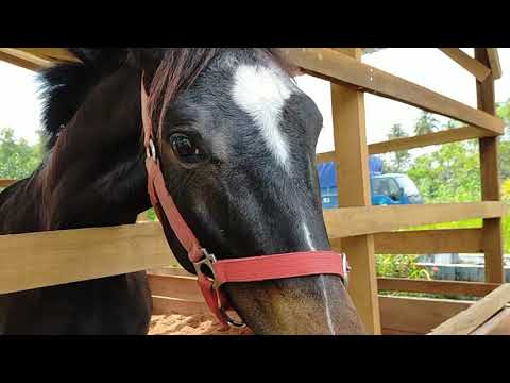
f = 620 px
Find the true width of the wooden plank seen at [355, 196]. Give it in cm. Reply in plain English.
Something like 13 cm.
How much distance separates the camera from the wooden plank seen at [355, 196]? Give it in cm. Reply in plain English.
About 266 cm.
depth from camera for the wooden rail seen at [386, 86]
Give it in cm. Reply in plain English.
Estimated at 273 cm.
